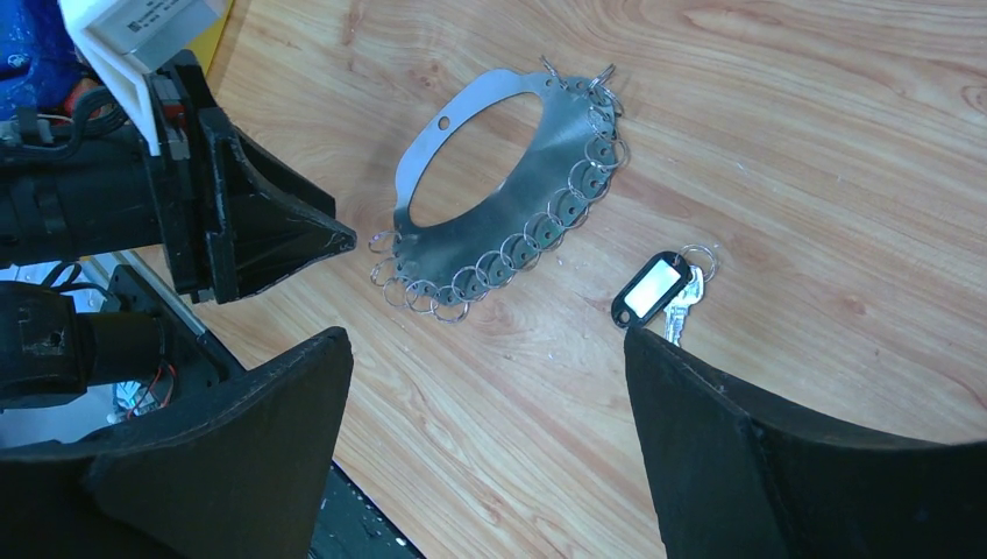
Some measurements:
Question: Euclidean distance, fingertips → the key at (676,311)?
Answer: 14.6 cm

